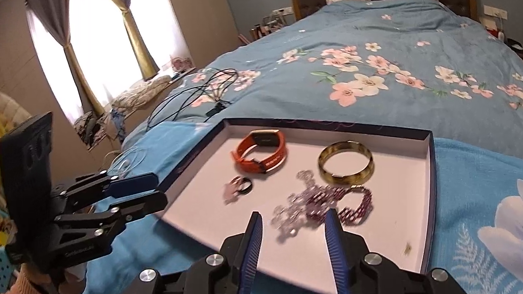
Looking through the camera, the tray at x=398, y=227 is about 17.6 cm away.
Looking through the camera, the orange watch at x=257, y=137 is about 29.9 cm away.
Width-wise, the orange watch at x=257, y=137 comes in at 6.7 cm.
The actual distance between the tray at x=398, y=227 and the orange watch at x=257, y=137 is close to 20.6 cm.
